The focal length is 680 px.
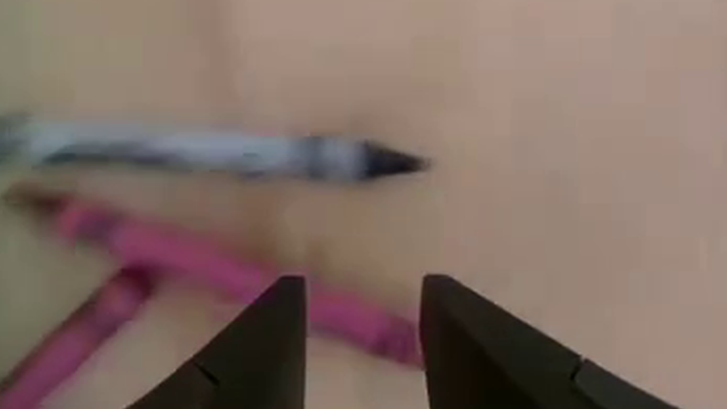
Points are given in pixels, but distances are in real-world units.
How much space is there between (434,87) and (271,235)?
0.04 meters

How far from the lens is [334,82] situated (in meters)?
0.13

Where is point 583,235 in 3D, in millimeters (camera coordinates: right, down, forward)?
(42, 6, 135)

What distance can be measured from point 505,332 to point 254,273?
2.34 inches

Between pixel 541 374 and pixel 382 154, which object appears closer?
pixel 541 374

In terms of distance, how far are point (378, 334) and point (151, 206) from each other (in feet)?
0.17

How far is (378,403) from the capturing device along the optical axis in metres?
0.14

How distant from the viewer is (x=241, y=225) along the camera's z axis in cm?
13.3

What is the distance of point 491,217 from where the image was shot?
134 mm

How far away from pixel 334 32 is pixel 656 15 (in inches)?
2.38

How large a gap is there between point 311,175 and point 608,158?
57mm

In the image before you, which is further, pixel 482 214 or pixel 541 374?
pixel 482 214

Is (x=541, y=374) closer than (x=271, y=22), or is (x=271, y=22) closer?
(x=541, y=374)

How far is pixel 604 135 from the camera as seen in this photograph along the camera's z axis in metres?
0.13

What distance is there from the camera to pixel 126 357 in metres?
0.14

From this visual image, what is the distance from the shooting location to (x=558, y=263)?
0.14m

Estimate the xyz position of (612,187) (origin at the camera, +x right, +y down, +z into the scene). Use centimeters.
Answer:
(4.7, -0.3, 13.4)

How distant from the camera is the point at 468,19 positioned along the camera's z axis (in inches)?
5.11

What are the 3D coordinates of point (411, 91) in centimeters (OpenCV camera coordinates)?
(0.9, -2.2, 13.1)

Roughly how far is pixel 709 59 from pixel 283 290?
0.09 meters

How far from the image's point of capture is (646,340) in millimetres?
137
